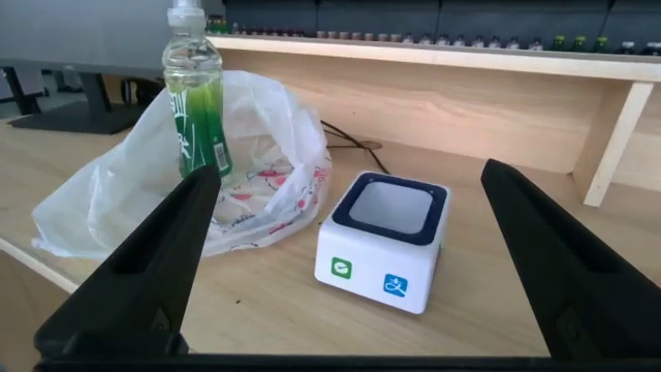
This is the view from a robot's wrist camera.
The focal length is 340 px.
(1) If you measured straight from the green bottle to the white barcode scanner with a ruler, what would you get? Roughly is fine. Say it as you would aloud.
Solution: Twenty-nine centimetres
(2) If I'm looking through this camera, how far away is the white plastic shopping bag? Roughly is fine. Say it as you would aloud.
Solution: Fifty-five centimetres
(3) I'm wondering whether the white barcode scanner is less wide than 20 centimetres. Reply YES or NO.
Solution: YES
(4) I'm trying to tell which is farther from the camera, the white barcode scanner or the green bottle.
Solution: The green bottle
